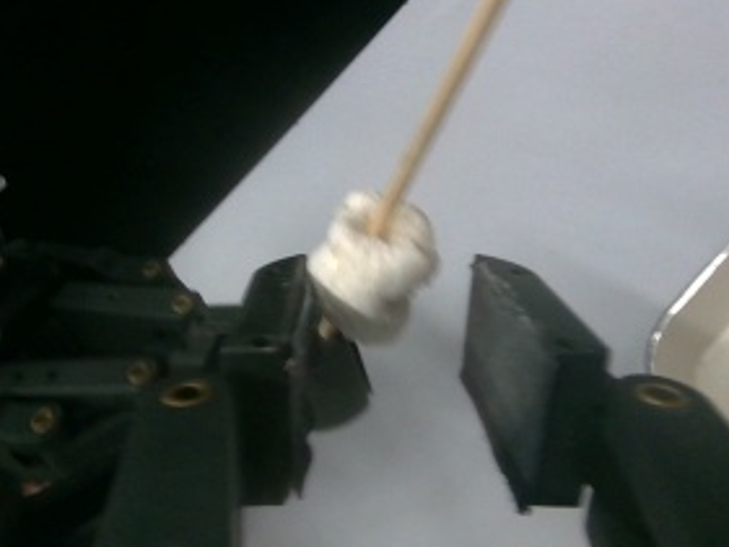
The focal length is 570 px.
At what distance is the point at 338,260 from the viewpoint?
3.61 inches

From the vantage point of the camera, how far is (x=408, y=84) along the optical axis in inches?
14.38

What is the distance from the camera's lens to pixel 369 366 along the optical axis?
0.251m

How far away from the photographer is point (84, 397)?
12.2cm

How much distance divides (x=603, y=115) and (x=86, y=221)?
0.845 m

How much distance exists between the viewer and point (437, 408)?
21.9 centimetres

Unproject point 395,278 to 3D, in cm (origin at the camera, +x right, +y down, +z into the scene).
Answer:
(0.6, 0.1, 10.5)

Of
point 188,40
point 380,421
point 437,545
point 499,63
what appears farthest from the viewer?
point 188,40

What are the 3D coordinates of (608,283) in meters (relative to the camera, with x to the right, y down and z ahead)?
(0.087, 0.004, 0.207)

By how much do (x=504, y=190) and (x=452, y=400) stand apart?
0.102 meters

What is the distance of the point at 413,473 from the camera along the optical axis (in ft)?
0.688

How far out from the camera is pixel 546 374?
2.94 inches

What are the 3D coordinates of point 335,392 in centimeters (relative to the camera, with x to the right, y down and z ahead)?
(-0.6, 2.6, 12.1)

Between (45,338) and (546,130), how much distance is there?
225 millimetres

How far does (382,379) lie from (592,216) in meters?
0.108

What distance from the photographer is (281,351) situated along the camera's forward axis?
7.1 centimetres

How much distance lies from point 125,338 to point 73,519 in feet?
0.297

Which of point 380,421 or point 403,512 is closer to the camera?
point 403,512

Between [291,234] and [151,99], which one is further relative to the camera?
[151,99]

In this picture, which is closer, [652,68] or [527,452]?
[527,452]

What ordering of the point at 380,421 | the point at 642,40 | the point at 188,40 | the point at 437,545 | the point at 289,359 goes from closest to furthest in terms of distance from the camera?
1. the point at 289,359
2. the point at 437,545
3. the point at 380,421
4. the point at 642,40
5. the point at 188,40

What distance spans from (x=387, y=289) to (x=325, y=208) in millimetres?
243

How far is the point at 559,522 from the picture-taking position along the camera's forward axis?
172 mm
